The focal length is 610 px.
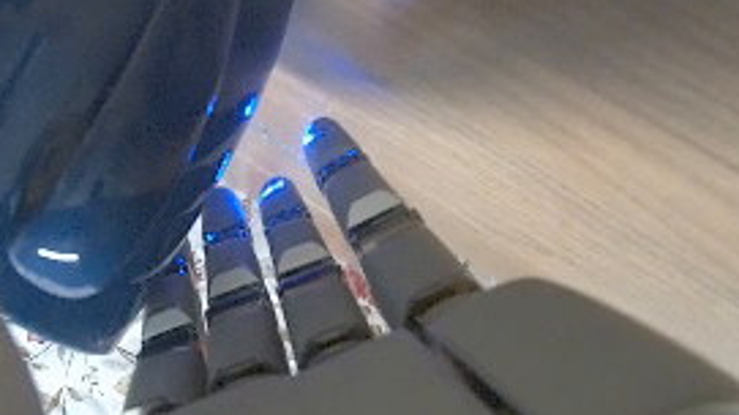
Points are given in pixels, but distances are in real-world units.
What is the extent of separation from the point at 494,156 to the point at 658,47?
0.08 m

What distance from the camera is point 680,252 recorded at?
0.621ft

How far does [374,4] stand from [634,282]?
126mm

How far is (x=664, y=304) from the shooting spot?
9.00 inches

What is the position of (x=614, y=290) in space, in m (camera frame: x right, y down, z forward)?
(0.082, 0.028, 0.243)

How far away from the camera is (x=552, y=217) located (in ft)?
0.71

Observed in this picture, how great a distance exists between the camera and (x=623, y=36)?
12.5 centimetres

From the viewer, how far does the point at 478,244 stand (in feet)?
0.95

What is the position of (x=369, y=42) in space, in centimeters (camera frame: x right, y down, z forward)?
(-0.2, -4.2, 17.7)

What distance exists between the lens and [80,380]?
20.95 inches

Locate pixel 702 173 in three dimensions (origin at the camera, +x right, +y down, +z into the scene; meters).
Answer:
(0.067, -0.006, 0.150)

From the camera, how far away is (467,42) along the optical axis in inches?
5.98

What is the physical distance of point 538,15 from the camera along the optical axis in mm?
131

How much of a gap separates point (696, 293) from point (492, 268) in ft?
0.36

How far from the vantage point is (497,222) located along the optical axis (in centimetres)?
24.9
